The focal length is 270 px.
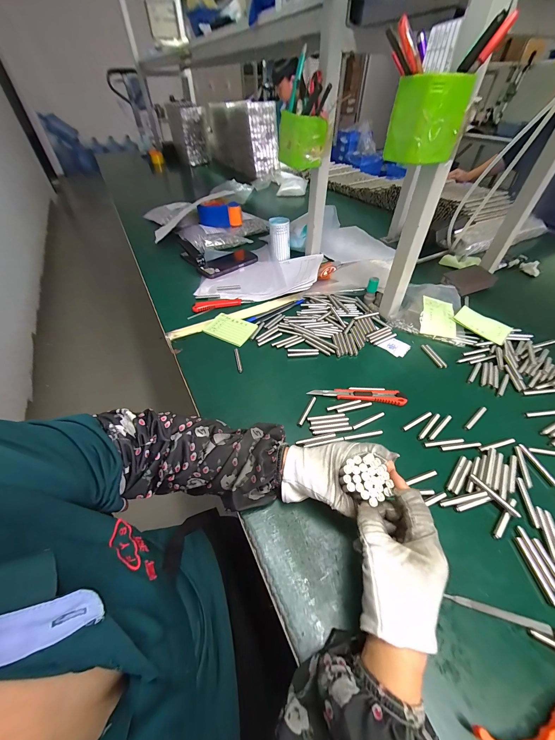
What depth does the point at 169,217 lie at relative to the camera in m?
1.02

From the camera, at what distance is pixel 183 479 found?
0.32 metres

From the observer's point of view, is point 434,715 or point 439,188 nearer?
point 434,715

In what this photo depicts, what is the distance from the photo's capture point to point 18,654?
0.459 ft

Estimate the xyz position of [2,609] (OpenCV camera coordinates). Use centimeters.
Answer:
(-13.6, 11.8, 13.5)

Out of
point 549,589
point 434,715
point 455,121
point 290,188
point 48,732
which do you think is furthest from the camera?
point 290,188

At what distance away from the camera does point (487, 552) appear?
302 mm

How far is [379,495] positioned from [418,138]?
428 millimetres

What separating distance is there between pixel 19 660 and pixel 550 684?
15.84 inches

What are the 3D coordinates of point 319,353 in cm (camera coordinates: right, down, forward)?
(8.0, -3.1, 52.3)

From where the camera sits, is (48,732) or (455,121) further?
(455,121)

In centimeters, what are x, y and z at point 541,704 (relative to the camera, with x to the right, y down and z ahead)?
(22.2, 28.1, 23.0)

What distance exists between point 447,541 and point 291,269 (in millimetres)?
668

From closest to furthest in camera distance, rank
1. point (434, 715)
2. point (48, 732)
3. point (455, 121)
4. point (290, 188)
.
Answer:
1. point (48, 732)
2. point (434, 715)
3. point (455, 121)
4. point (290, 188)

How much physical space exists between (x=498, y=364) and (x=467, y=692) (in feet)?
1.51

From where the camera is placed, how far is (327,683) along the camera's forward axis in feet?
0.68

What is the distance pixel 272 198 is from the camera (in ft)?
4.67

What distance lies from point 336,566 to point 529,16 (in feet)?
2.25

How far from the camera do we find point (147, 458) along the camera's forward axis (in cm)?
29.7

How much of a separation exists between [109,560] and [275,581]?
6.37 inches

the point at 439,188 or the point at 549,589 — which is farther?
the point at 439,188

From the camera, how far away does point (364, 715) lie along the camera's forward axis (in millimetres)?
180

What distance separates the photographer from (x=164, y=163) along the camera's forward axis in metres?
2.06
